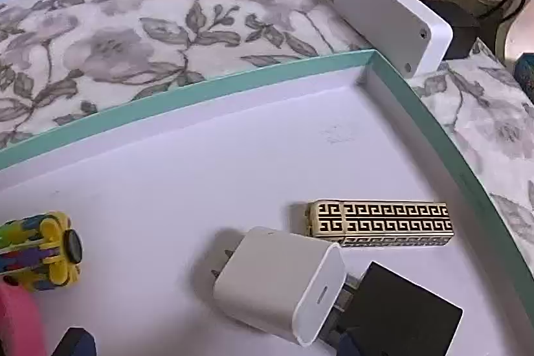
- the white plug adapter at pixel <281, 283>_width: 2 inches
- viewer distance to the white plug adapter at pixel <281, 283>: 6 inches
